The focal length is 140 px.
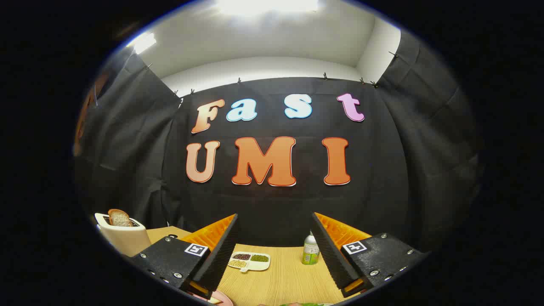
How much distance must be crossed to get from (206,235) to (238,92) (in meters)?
1.159

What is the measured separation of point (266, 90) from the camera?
951 mm

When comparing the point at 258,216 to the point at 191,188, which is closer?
the point at 258,216

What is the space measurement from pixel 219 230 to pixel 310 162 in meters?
0.689

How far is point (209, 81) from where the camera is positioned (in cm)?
114.8

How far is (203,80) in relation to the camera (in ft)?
3.824

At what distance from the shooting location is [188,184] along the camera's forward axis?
83.3 centimetres

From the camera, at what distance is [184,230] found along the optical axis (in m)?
0.744

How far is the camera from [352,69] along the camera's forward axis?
1.167 m

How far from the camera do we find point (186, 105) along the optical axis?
104.7cm

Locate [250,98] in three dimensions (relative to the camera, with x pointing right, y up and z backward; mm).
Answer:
(-194, 517, -944)

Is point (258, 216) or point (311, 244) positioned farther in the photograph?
point (258, 216)

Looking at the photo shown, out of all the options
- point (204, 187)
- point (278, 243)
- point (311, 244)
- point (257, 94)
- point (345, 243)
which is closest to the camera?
point (345, 243)

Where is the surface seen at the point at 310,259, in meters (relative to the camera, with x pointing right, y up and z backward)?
(0.113, -0.383, -0.335)

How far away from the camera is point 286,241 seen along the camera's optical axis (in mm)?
625

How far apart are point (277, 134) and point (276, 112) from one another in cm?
19.0

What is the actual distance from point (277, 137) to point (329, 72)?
107.8cm

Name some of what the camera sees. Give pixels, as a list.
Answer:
- toaster (123, 238)
- counter (289, 276)
- leafy greens (304, 304)
